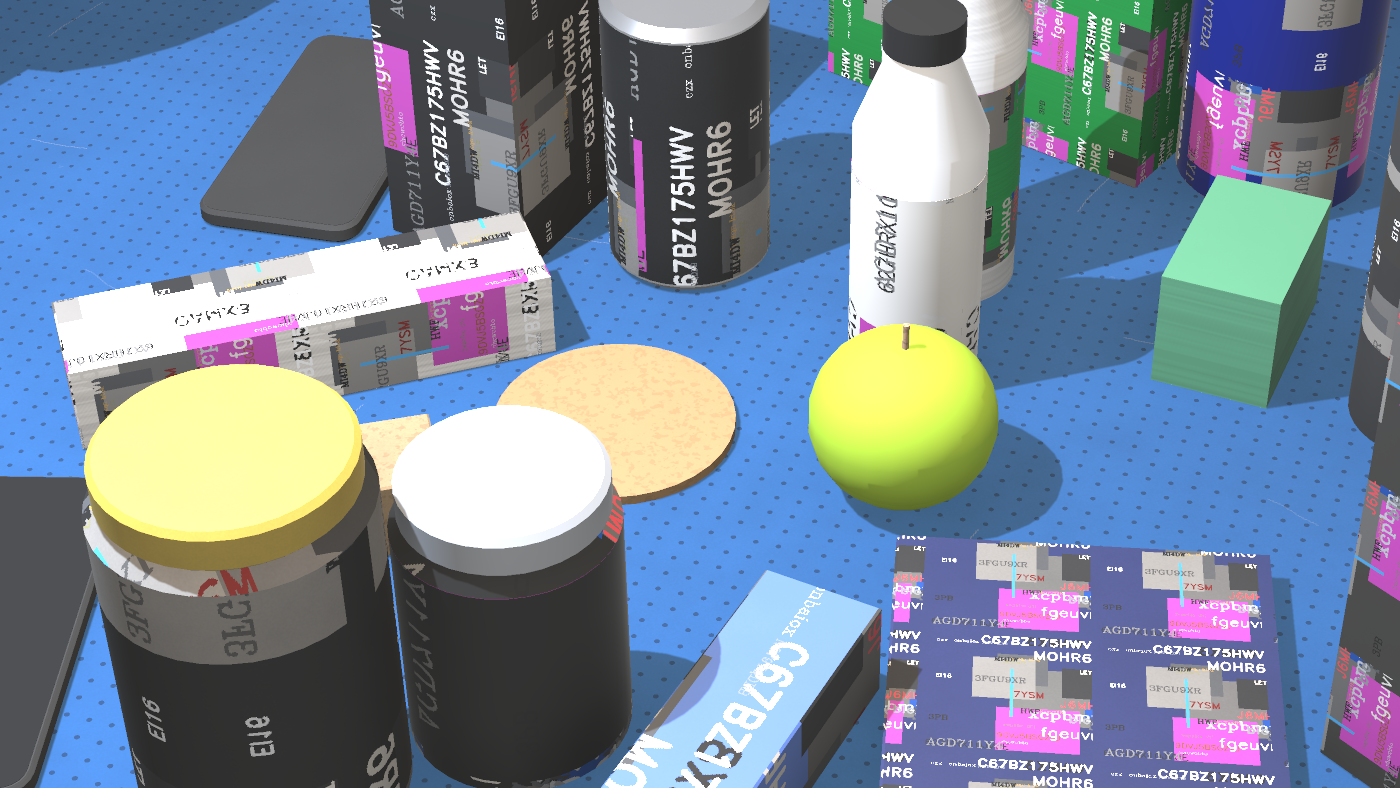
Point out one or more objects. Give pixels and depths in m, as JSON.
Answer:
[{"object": "coaster", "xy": [637, 412], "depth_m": 1.040}, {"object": "block", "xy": [1240, 290], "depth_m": 1.018}]

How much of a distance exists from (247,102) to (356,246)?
0.600ft

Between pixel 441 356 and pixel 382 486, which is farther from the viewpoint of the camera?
pixel 441 356

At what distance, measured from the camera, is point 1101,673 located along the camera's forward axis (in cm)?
91.5

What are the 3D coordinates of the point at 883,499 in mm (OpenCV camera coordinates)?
(65, 38, 975)

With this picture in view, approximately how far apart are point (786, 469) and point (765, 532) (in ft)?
0.119

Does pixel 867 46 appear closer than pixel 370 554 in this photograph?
No

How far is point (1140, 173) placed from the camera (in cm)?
115.6

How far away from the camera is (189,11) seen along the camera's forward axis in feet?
4.224

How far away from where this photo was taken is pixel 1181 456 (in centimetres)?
102.0

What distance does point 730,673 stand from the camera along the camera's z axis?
0.880 meters

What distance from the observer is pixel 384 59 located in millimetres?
1089

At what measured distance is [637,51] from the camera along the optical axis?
103.9cm

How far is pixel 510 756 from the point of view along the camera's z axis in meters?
0.875

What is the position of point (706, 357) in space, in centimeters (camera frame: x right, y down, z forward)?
(0.3, -1.4, 107.3)

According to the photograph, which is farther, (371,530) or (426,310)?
(426,310)

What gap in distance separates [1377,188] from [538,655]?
48.5cm

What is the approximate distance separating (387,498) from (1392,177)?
373mm
